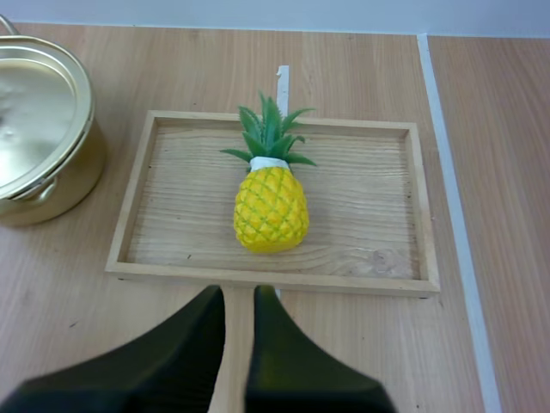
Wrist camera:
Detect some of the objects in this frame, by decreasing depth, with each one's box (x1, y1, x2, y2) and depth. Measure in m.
1. wooden tray: [107, 111, 439, 297], 0.292 m
2. gold metal pot: [0, 15, 106, 225], 0.253 m
3. yellow toy pineapple: [222, 94, 316, 253], 0.236 m

